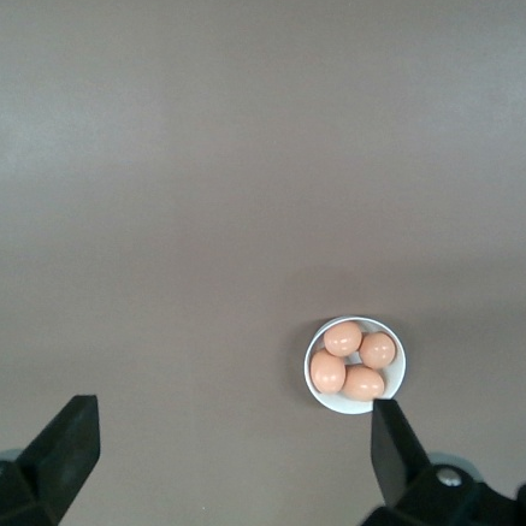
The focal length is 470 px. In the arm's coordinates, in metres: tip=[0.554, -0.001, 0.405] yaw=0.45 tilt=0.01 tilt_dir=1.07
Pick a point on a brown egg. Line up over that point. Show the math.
Brown egg: at (341, 338)
Where the gripper would land: (254, 252)
Gap right in the picture ~ 0.099 m
Gap up in the picture ~ -0.096 m
Picture right, in the arm's axes = (cos(yaw), sin(yaw)) = (cos(0.45), sin(0.45)) = (0.900, 0.435)
Picture up, in the arm's axes = (-sin(yaw), cos(yaw)) = (-0.435, 0.900)
Move = gap right * picture right + gap up * picture up = 0.099 * (0.900, 0.435) + (-0.096) * (-0.435, 0.900) = (0.131, -0.043) m
New position = tip + move = (0.554, -0.001) + (0.131, -0.043) = (0.685, -0.044) m
Distance to move = sqrt(0.131**2 + (-0.043)**2) = 0.138 m
Lined up before the move (within 0.02 m)? 0.138 >= 0.02, so no
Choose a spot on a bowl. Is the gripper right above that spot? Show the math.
Bowl: at (337, 402)
Where the gripper would land: (254, 252)
Gap right in the picture ~ 0.098 m
Gap up in the picture ~ -0.178 m
Picture right, in the arm's axes = (cos(yaw), sin(yaw)) = (cos(0.45), sin(0.45)) = (0.900, 0.435)
Picture up, in the arm's axes = (-sin(yaw), cos(yaw)) = (-0.435, 0.900)
Move = gap right * picture right + gap up * picture up = 0.098 * (0.900, 0.435) + (-0.178) * (-0.435, 0.900) = (0.166, -0.118) m
New position = tip + move = (0.554, -0.001) + (0.166, -0.118) = (0.720, -0.119) m
Distance to move = sqrt(0.166**2 + (-0.118)**2) = 0.204 m
Lined up (within 0.02 m)? 0.204 >= 0.02, so no
